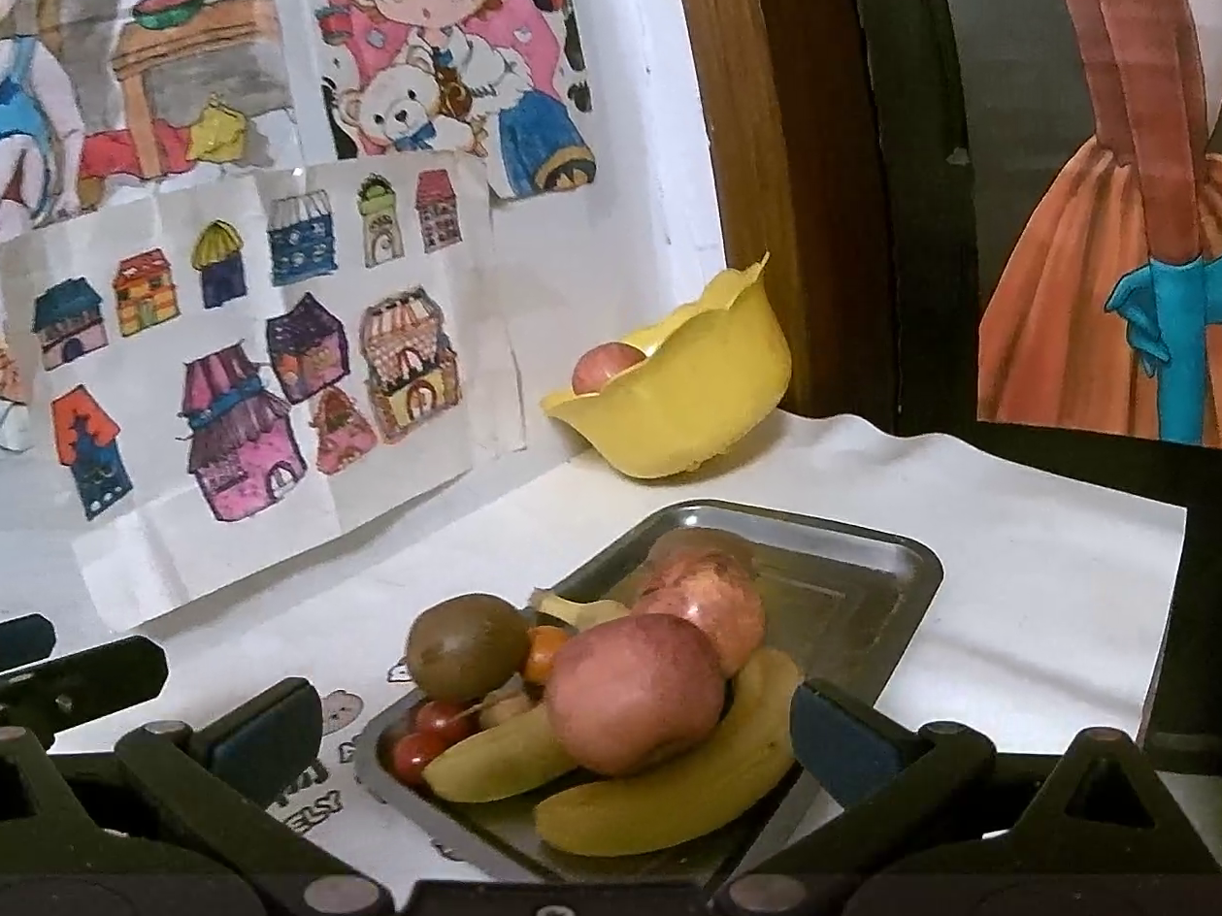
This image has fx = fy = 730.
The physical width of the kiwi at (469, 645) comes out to 0.061 metres.
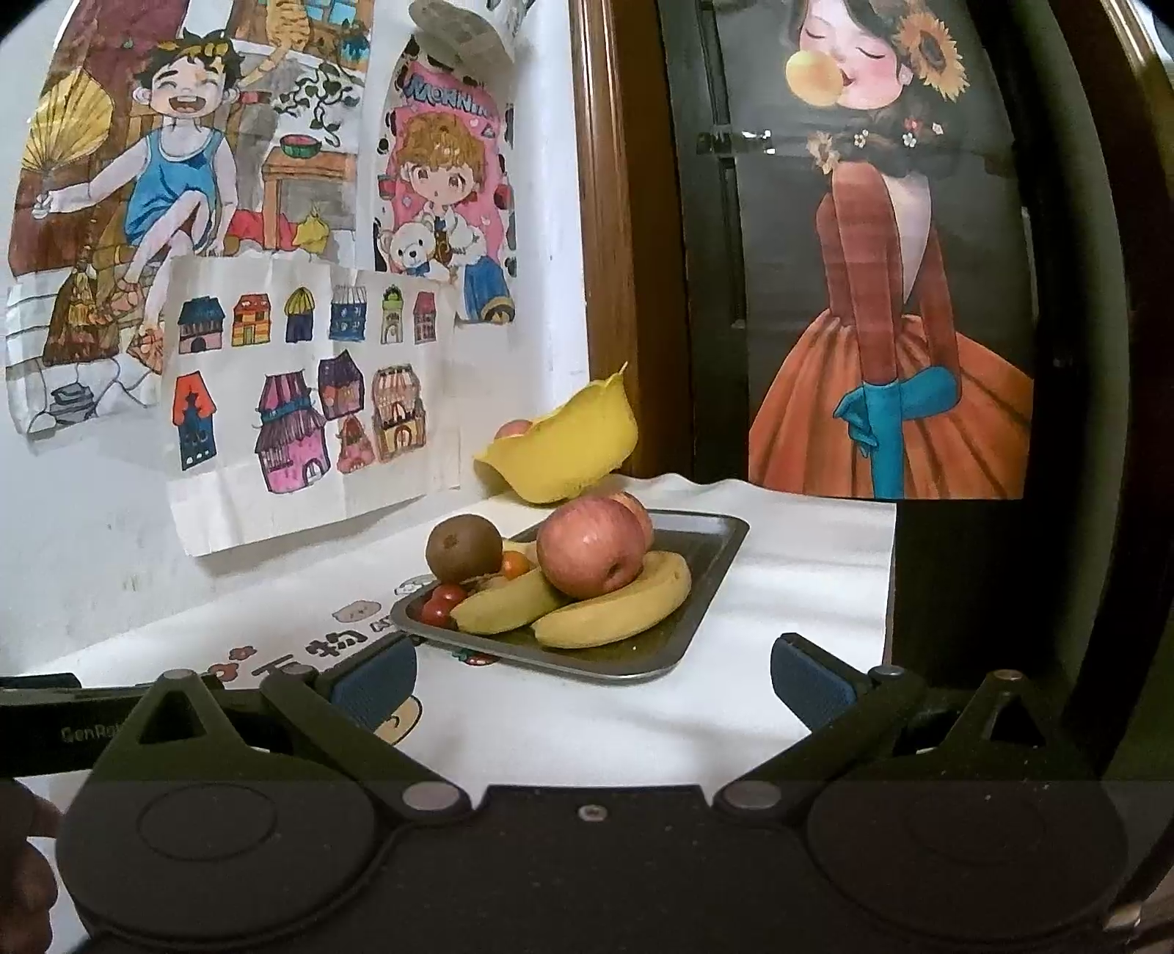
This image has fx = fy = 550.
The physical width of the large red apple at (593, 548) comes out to 0.068 metres.
